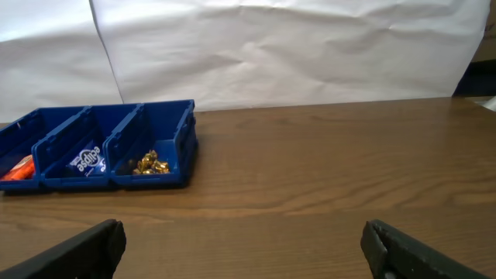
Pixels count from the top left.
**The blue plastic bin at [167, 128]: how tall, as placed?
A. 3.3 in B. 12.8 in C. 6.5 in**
A

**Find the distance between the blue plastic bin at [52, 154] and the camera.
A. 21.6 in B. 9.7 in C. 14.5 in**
C

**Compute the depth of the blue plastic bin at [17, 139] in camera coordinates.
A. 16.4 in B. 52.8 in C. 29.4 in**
A

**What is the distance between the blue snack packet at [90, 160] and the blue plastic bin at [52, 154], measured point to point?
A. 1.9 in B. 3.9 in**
A

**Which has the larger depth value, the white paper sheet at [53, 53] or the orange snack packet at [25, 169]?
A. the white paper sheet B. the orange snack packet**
A

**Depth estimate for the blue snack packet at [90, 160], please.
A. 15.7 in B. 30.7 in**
A

